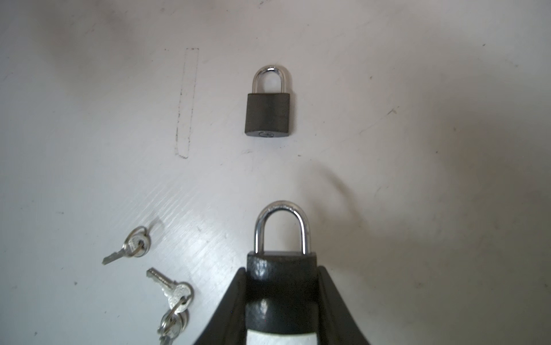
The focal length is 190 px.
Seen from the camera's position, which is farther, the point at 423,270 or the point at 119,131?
the point at 119,131

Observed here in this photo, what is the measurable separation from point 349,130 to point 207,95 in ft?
0.380

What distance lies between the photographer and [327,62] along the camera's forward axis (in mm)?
151

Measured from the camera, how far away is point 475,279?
0.119 m

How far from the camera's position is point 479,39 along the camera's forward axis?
14.0 centimetres

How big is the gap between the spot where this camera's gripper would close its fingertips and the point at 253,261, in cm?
1.8

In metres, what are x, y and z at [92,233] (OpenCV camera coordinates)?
(-0.150, 0.048, 0.152)

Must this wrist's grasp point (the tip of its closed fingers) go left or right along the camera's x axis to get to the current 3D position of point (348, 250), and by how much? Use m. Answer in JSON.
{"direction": "right", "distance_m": 0.045}

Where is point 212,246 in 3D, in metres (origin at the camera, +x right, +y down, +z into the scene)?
(-0.051, 0.053, 0.140)

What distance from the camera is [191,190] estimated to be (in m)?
0.148

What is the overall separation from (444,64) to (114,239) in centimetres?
27.7

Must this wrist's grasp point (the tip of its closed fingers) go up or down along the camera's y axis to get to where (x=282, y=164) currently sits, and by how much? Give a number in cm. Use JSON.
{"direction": "up", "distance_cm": 5.3}

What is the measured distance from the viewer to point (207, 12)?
0.558 feet

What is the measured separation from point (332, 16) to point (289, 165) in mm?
118

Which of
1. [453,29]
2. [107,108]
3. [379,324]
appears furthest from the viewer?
[107,108]

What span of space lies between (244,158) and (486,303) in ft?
0.580

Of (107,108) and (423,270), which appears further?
(107,108)

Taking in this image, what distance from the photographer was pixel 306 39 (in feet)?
0.510

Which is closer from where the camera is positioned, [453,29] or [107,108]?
[453,29]

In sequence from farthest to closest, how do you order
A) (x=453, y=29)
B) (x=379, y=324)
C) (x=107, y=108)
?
(x=107, y=108) > (x=453, y=29) > (x=379, y=324)

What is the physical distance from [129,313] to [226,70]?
187mm

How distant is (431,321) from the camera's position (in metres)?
0.119

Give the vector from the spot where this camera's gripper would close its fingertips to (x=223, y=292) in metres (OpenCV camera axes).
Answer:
(-0.041, 0.031, 0.041)

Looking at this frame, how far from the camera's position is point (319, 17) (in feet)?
0.515

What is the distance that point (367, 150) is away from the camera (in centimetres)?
13.8

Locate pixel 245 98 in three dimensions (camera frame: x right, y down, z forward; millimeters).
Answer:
(-29, -52, 154)

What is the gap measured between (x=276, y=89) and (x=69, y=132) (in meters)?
0.184
